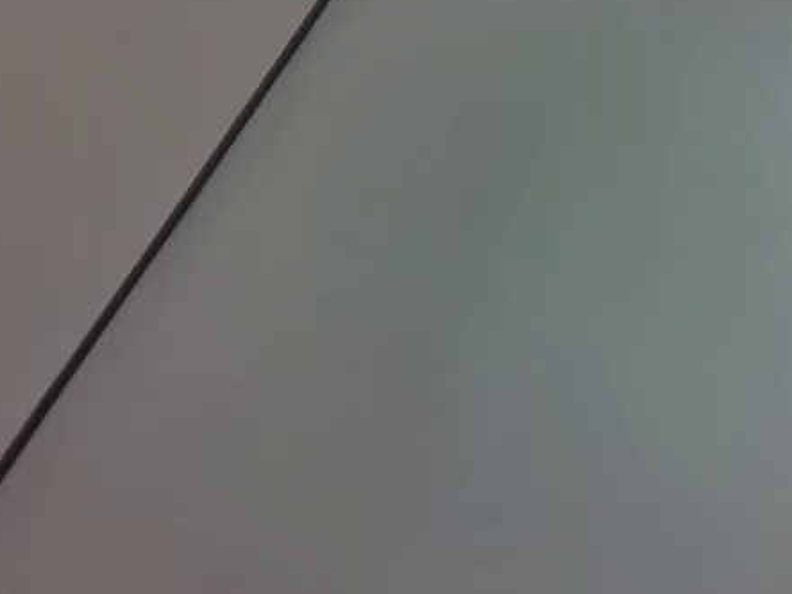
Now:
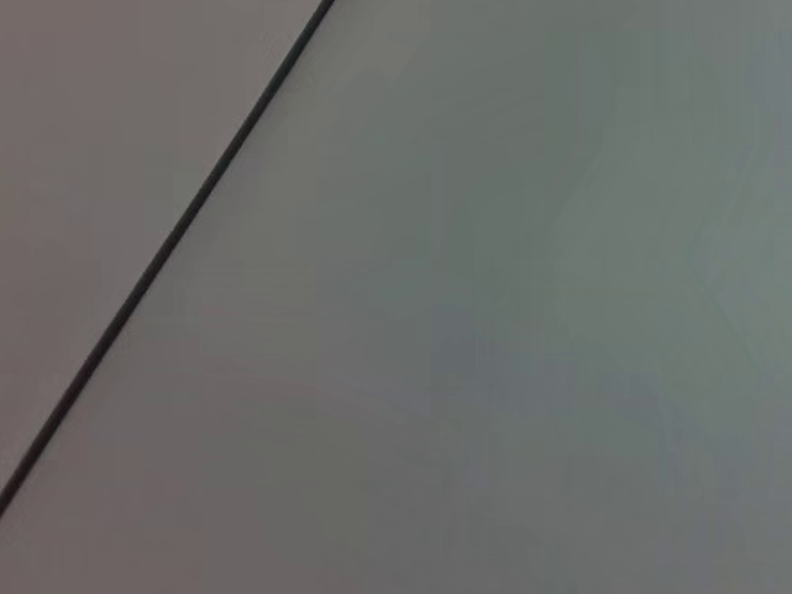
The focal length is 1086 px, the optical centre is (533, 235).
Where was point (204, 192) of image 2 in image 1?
[97, 330]
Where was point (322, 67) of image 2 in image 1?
[228, 194]
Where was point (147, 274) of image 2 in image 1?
[30, 422]
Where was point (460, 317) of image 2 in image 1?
[373, 455]
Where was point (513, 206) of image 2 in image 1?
[430, 334]
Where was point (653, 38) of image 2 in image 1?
[572, 158]
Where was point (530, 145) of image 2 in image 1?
[447, 270]
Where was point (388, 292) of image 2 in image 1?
[296, 431]
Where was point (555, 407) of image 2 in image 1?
[474, 548]
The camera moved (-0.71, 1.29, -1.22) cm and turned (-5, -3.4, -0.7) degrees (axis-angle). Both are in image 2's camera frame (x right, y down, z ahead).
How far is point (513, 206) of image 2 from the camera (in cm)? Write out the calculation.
Match in image 1: (430, 334)
Lens distortion: small
Corrected for the turn = (430, 334) rotated by (5, 3.4, 0.7) degrees = (494, 238)
Disparity in y = 238 - 206 = 32 px
Pixels from centre = 238 - 235 = 3 px
Depth = (focal length · move down - pixels from centre · move ahead) / disparity = (1086 · 1.29 - 3 · (-1.22)) / 32 = (1400.94 - (-3.66)) / 32 = 1404.6 / 32 = 43.9 cm
